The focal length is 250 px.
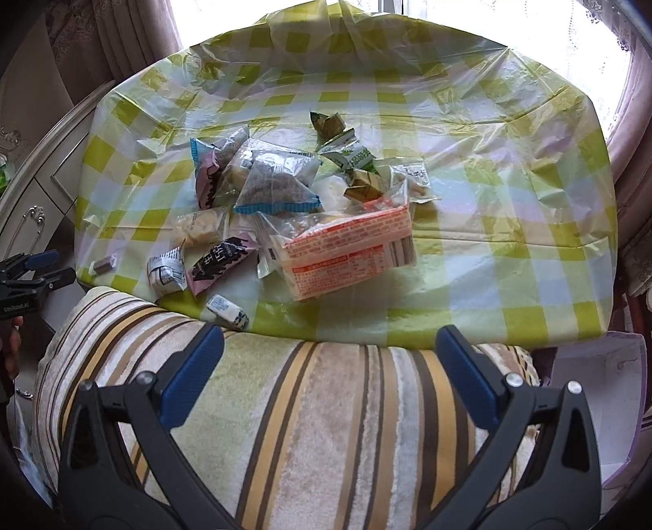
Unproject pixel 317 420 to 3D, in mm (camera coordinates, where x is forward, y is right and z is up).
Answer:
(102, -6, -81)

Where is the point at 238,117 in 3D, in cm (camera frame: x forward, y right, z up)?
(41.3, -17.7, 26.4)

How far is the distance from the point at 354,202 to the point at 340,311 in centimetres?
10.3

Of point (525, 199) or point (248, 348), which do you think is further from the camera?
point (525, 199)

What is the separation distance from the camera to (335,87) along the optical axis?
453mm

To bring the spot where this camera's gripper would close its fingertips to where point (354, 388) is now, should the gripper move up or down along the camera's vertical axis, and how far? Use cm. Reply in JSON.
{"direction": "down", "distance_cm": 3.5}

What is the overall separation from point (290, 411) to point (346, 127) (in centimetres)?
36.7

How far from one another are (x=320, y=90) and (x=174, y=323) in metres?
0.500

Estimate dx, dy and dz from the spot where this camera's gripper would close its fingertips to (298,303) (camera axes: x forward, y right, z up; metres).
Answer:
(0.082, -0.028, -0.006)

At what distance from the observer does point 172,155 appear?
14.51 inches

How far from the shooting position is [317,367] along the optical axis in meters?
0.137

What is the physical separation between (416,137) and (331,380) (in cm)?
33.8

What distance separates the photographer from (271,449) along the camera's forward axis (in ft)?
0.296

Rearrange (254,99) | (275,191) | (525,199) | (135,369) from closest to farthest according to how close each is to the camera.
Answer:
(135,369) → (275,191) → (525,199) → (254,99)

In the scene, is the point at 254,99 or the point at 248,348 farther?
the point at 254,99

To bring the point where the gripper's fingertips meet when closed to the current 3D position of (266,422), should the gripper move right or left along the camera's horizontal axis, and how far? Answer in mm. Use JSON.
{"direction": "left", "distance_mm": 32}

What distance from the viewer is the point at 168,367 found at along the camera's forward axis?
0.068 meters

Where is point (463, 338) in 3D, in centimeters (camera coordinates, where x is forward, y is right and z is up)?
(9.0, 5.6, -3.5)

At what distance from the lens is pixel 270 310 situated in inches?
8.22

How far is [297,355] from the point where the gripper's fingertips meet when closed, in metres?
0.043

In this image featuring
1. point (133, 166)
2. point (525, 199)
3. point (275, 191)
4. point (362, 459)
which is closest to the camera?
point (362, 459)

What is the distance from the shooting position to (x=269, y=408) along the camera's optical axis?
0.107 metres

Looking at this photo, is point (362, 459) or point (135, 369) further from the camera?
point (135, 369)

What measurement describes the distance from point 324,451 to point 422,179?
10.23 inches

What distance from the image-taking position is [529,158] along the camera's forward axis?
275 millimetres

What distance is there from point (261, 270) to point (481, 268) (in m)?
0.207

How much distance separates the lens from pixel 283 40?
42.5 cm
